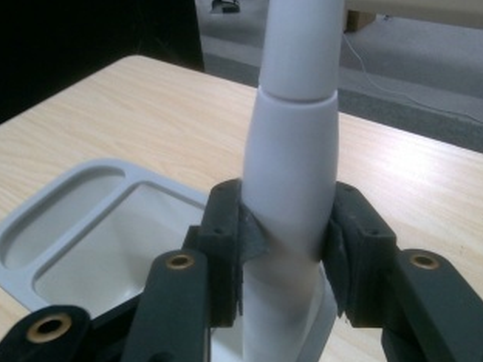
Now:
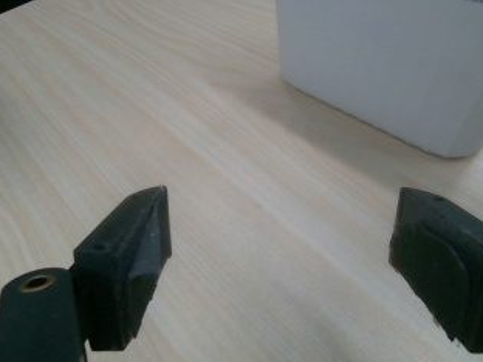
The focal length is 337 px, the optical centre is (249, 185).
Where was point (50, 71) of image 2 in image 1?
out of view
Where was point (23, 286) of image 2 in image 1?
on the gripper
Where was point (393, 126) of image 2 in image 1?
out of view
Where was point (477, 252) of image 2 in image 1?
on the gripper
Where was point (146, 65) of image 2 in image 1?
out of view
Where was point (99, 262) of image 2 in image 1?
on the gripper
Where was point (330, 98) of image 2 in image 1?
out of view
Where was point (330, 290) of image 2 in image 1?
out of view
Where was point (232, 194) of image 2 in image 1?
out of view
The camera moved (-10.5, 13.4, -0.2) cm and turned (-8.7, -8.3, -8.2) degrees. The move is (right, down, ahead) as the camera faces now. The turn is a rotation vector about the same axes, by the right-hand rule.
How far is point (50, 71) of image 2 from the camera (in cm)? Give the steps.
In image 1: out of view, so can't triangulate
Depth by eye ~ 29.3 cm
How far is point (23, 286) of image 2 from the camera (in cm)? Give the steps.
In image 1: it moves with the camera, so can't triangulate
Depth by eye ~ 6.2 cm
